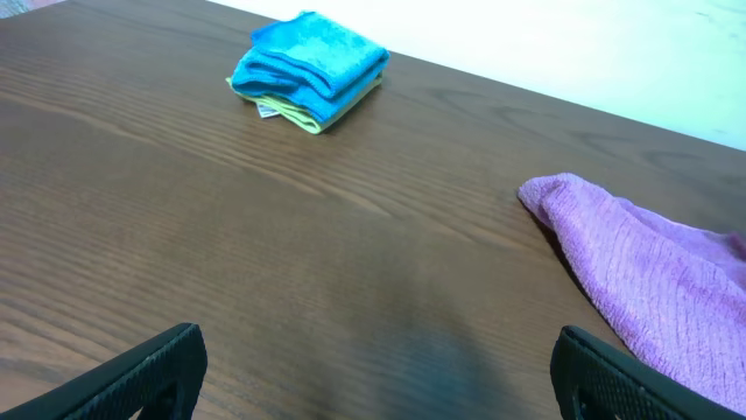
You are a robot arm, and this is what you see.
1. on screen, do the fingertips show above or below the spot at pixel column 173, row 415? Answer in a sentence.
In the image, the fingertips are above the spot at pixel column 173, row 415.
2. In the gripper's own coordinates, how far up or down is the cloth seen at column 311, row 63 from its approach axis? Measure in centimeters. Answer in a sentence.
You'd move 4.0 cm up.
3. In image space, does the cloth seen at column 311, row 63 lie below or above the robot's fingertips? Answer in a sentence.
The cloth seen at column 311, row 63 appears above the robot's fingertips in the frame.
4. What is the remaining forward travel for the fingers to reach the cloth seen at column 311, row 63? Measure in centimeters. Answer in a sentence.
It's 30.5 cm.
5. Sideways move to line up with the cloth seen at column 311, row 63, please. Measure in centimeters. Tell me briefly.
Best guess: 6.0 cm left.
